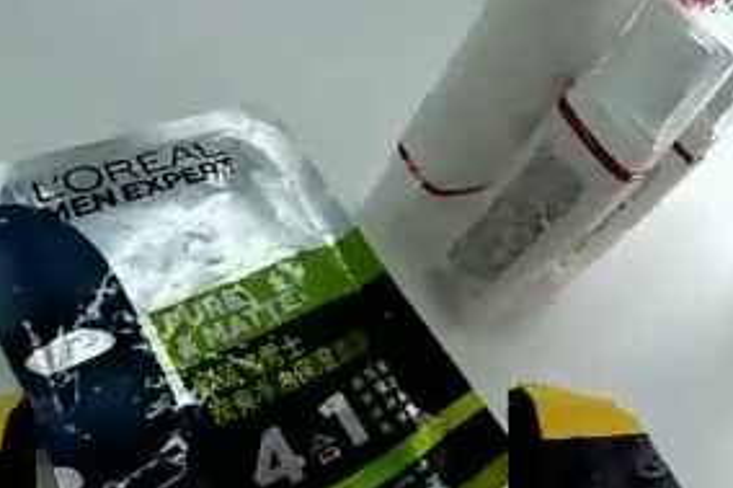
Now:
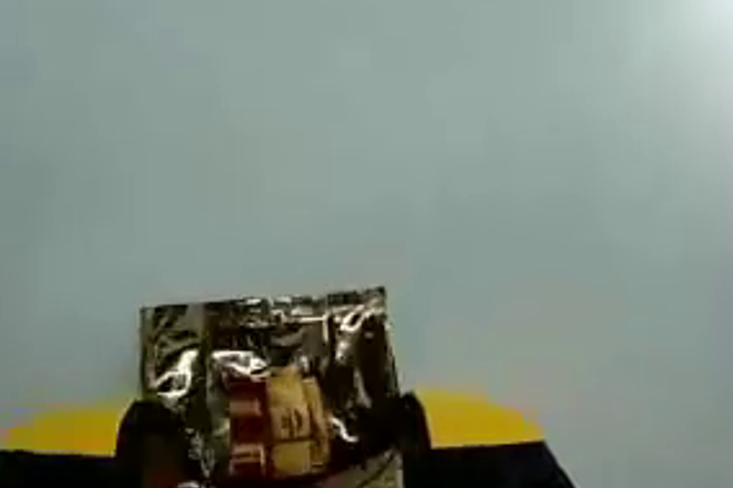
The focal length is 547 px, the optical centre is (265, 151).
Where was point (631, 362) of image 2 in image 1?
out of view
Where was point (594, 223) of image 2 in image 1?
out of view
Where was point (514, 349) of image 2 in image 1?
out of view
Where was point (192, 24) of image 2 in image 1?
out of view
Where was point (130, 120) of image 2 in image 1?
out of view
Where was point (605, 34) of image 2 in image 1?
out of view
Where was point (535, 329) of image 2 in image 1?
out of view
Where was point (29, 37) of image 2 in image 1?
out of view
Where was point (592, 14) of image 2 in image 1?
out of view
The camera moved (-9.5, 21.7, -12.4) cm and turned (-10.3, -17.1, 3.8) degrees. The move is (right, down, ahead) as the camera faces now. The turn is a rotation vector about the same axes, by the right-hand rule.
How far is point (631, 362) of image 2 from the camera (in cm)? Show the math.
In image 1: out of view, so can't triangulate
Estimated depth ≈ 11.9 cm
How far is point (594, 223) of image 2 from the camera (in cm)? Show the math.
In image 1: out of view, so can't triangulate
Estimated depth ≈ 14.2 cm
